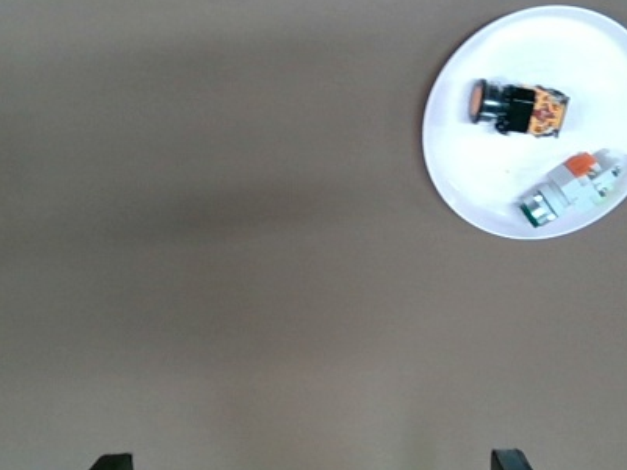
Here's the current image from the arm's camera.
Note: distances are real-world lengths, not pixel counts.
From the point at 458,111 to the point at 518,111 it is 4.8cm.
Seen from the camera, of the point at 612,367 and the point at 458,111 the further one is the point at 612,367.
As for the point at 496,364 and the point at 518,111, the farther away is the point at 496,364.
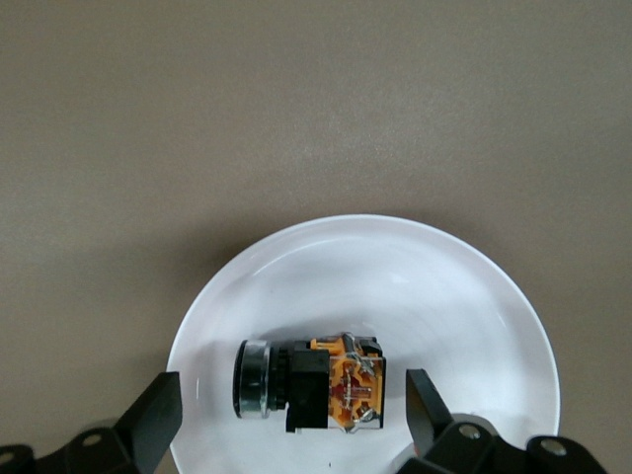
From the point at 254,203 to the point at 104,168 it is 7.7cm.
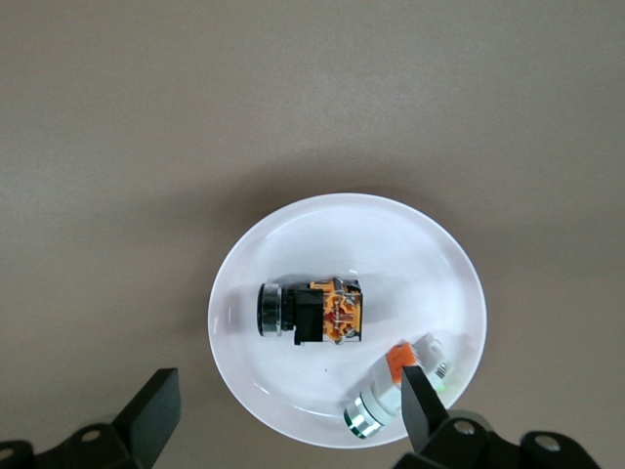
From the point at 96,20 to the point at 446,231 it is 25.9cm.
